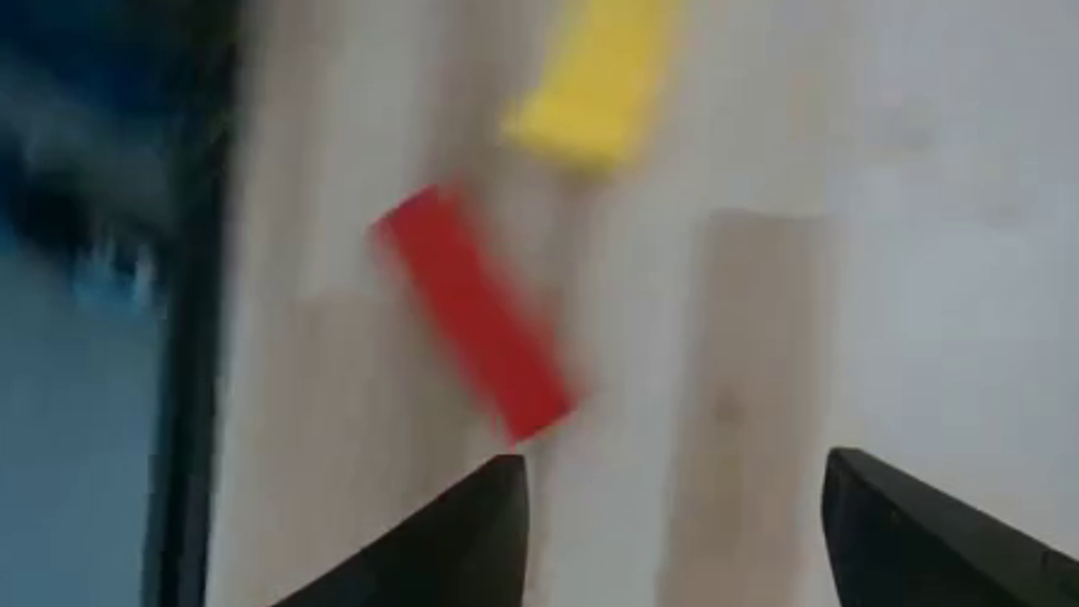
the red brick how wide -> Roughly 3 centimetres.
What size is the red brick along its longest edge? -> It comes to about 8 centimetres.
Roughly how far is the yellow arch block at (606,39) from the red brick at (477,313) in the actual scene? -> Straight line: 9 centimetres.
